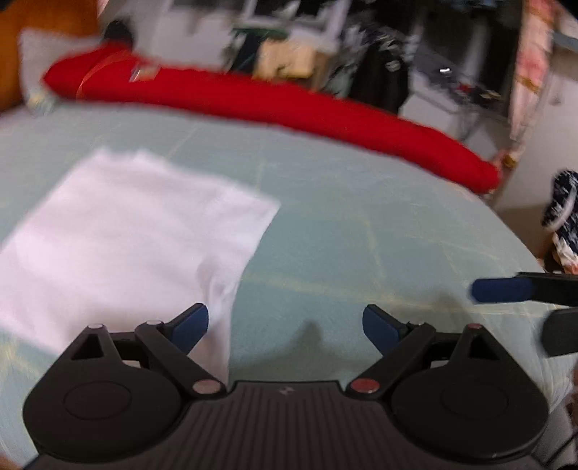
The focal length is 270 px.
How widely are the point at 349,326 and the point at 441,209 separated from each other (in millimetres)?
480

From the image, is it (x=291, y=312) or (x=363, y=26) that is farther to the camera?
(x=363, y=26)

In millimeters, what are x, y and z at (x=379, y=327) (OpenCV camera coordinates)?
(42, 40, 113)

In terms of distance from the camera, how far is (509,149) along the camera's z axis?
4.308ft

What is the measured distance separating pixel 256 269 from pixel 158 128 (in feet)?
1.458

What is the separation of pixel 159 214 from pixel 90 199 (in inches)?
3.15

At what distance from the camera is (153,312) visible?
14.1cm

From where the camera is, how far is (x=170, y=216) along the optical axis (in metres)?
0.216

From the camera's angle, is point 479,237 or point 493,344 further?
point 479,237

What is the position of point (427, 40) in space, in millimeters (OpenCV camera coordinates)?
(1162, -1654, 1543)

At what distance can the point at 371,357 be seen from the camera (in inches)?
7.15

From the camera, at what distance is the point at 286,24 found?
1.578 meters

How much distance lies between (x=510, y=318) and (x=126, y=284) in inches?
18.18

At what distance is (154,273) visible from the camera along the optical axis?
0.533ft

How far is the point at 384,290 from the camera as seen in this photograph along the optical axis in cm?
26.1

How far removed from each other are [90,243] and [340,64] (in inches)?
73.59

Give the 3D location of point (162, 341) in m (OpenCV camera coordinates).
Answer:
(-0.042, 0.034, 0.077)

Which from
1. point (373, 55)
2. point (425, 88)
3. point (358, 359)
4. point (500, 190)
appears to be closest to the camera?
point (358, 359)

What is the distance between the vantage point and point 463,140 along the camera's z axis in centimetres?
179.9

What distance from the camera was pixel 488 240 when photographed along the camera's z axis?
50.7 cm

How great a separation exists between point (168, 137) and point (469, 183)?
101.4cm

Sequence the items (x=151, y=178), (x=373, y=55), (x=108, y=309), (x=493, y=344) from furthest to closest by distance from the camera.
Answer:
(x=373, y=55) > (x=151, y=178) > (x=108, y=309) > (x=493, y=344)

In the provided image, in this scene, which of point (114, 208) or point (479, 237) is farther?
point (479, 237)
